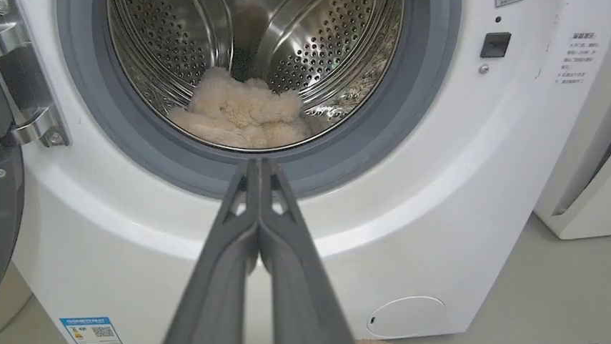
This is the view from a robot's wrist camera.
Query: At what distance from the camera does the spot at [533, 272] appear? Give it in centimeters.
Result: 74.1 centimeters
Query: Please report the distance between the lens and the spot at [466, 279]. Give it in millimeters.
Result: 509 millimeters
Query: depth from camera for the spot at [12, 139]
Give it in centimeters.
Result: 26.6 centimeters
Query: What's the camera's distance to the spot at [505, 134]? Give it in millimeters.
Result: 362 millimeters
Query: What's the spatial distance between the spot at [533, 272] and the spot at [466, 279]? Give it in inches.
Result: 12.9 inches
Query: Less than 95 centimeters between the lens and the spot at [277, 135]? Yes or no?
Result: Yes
